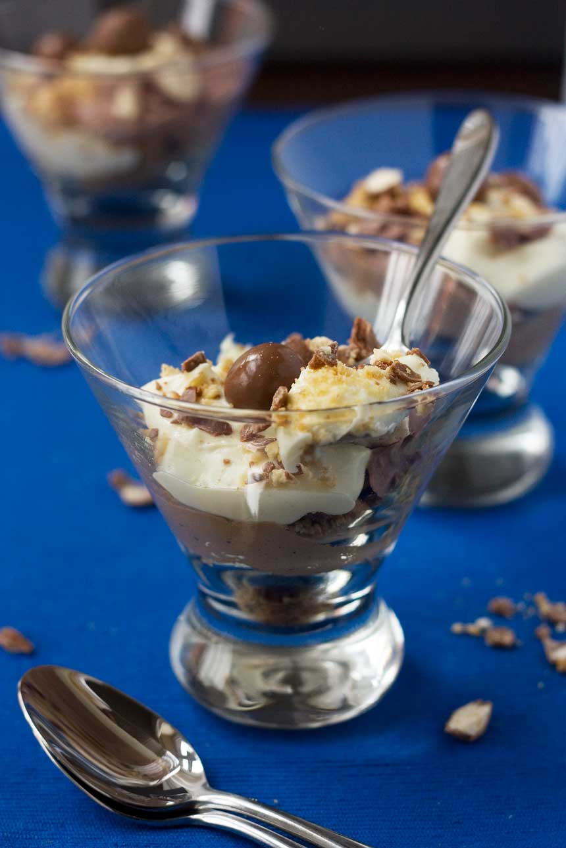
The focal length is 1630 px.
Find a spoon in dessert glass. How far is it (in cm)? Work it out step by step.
Location: (442, 216)
Opposite edges: (363, 364), (488, 112)
Size in the image = sqrt((488 - 363)^2 + (364 - 112)^2) = 281 px
Real size ≈ 7.6 cm
Depth = focal length * real size / size in the image = 1630 * 7.6 / 281 = 44.1 cm
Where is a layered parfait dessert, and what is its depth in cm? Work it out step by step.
Location: (291, 453)
Opposite edges: (154, 494), (434, 409)
Size in the image = sqrt((434 - 154)^2 + (494 - 409)^2) = 293 px
Real size ≈ 6.5 cm
Depth = focal length * real size / size in the image = 1630 * 6.5 / 293 = 36.2 cm
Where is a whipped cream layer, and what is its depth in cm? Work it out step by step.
Location: (283, 445)
Opposite edges: (158, 465), (436, 384)
Size in the image = sqrt((436 - 158)^2 + (465 - 384)^2) = 290 px
Real size ≈ 6.3 cm
Depth = focal length * real size / size in the image = 1630 * 6.3 / 290 = 35.4 cm
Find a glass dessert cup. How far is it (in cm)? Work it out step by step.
Location: (304, 528)
Opposite edges: (260, 236), (304, 725)
Size in the image = sqrt((304 - 260)^2 + (725 - 236)^2) = 491 px
Real size ≈ 11.7 cm
Depth = focal length * real size / size in the image = 1630 * 11.7 / 491 = 38.8 cm
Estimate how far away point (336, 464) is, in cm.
35.1
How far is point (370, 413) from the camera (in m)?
0.34
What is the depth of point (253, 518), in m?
0.36
